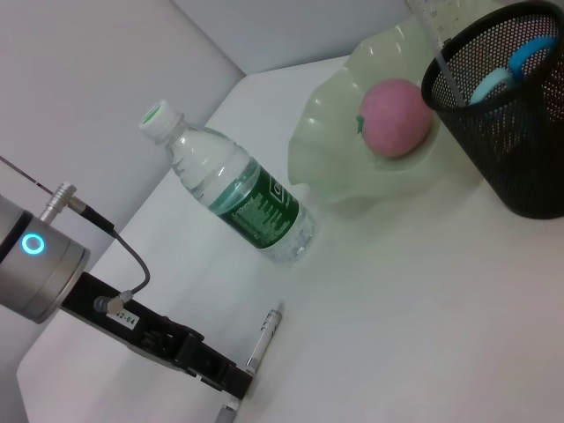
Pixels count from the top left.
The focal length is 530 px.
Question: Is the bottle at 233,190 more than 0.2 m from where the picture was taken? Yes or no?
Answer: Yes.

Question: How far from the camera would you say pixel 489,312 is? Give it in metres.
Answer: 0.317 m.

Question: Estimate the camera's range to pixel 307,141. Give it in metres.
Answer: 0.508 m.

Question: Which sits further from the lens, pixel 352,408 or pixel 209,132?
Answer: Pixel 209,132.

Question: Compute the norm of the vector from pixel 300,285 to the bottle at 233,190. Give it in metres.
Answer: 0.099 m.

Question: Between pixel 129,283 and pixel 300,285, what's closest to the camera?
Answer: Pixel 300,285.

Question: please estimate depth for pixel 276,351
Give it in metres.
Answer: 0.425 m.

